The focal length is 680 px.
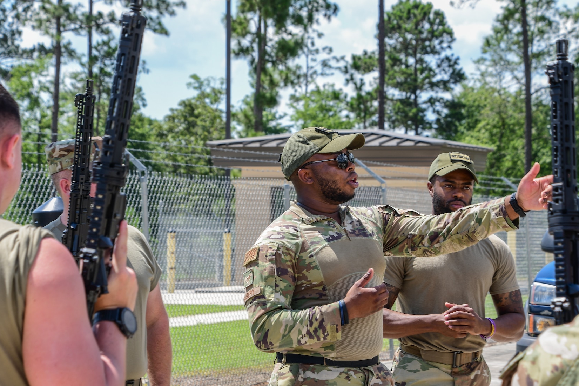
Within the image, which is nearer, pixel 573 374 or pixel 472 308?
pixel 573 374

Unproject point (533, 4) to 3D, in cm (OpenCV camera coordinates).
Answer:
(1035, -801, 2862)

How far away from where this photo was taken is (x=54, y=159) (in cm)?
347

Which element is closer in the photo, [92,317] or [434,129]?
[92,317]

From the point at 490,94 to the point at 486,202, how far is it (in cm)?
4113

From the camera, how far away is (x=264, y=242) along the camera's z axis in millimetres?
3217

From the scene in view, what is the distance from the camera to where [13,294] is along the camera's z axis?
64.2 inches

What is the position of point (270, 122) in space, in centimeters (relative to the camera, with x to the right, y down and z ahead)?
(-107, -405, 3917)

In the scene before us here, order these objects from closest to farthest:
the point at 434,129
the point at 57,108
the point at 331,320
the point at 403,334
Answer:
the point at 331,320
the point at 403,334
the point at 57,108
the point at 434,129

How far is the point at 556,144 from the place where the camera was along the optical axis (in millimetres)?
2117

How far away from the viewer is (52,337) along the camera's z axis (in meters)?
1.62

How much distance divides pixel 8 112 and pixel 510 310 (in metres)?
3.37

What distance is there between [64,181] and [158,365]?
101 cm

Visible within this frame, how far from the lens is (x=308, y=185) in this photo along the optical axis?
354 centimetres

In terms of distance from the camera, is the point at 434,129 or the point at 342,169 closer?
the point at 342,169

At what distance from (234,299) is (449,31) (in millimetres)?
37044

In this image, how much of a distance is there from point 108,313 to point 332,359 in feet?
5.14

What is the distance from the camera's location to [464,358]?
12.8 ft

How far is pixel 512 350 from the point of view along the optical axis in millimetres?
9246

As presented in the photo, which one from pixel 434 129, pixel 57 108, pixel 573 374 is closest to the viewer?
pixel 573 374

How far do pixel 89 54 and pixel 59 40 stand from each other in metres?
2.04

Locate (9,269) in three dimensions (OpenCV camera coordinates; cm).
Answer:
(-67, 18, 163)

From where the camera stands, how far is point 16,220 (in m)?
6.01
